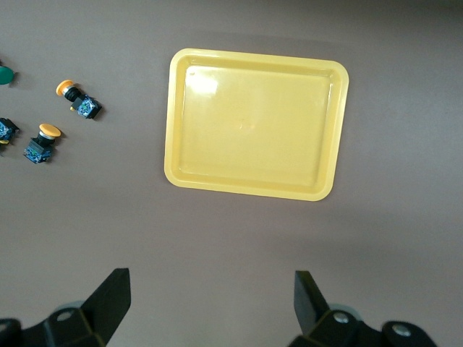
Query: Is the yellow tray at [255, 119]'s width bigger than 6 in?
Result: Yep.
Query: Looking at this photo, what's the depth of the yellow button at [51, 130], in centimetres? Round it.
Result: 56 cm.
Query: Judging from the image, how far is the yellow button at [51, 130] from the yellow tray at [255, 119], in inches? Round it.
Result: 16 in.
